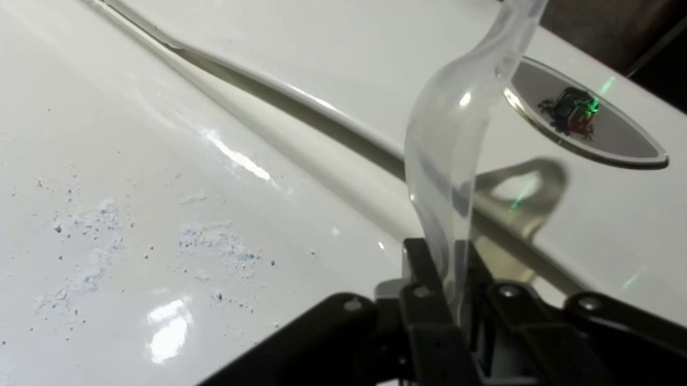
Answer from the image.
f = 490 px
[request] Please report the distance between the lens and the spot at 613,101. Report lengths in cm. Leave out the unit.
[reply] 23.6
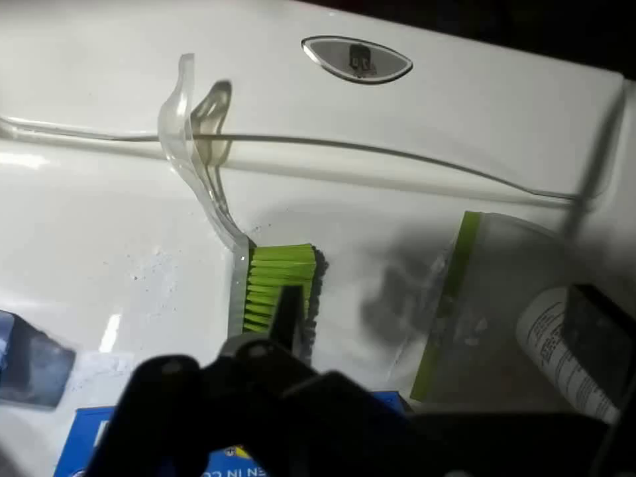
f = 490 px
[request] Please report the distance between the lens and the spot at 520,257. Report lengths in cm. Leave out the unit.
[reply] 44.2
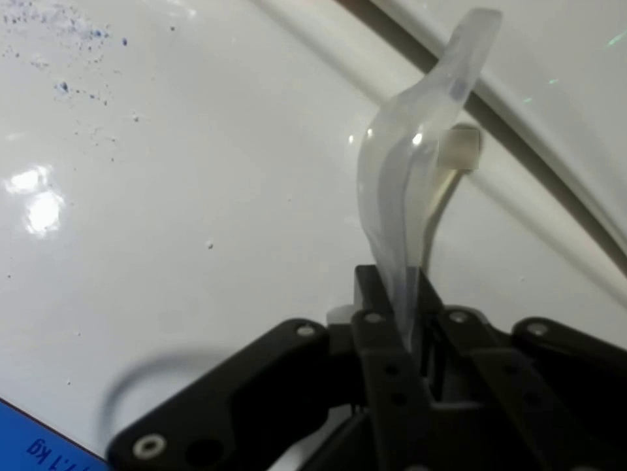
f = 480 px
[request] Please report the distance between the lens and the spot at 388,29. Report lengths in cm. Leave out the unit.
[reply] 19.7
